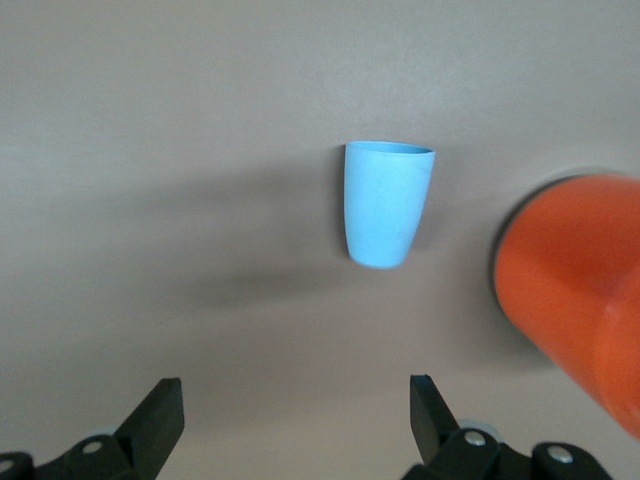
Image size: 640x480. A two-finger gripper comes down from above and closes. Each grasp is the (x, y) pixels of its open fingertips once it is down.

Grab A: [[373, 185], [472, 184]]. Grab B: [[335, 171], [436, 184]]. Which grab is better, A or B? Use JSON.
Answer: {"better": "B", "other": "finger_hits_object"}

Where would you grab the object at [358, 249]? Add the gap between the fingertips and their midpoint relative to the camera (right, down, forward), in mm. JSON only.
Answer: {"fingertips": [[332, 205], [432, 211]], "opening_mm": 86, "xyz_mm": [51, -28, 333]}

